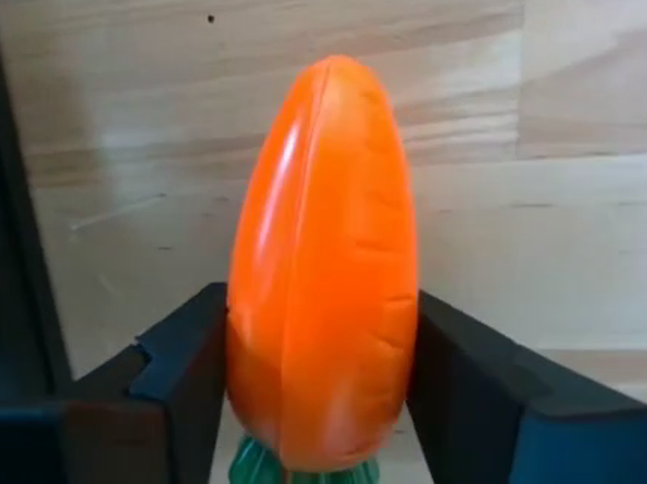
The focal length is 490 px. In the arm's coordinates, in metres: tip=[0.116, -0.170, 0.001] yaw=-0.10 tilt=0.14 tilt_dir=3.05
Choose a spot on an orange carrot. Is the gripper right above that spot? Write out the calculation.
Orange carrot: at (323, 259)
Spot straight below the gripper: (309, 302)
Gap right in the image ~ 0.003 m
Gap up in the image ~ 0.022 m
Image right, in the arm's axes = (cos(yaw), sin(yaw)) = (cos(-0.10), sin(-0.10)) = (0.995, -0.100)
Image up, in the arm's axes = (-sin(yaw), cos(yaw)) = (0.100, 0.995)
Move = gap right * image right + gap up * image up = 0.003 * (0.995, -0.100) + 0.022 * (0.100, 0.995) = (0.005, 0.022) m
New position = tip + move = (0.116, -0.170) + (0.005, 0.022) = (0.121, -0.148) m
Length of the move = sqrt(0.005**2 + 0.022**2) = 0.023 m
Lined up (within 0.02 m)? 0.023 >= 0.02, so no
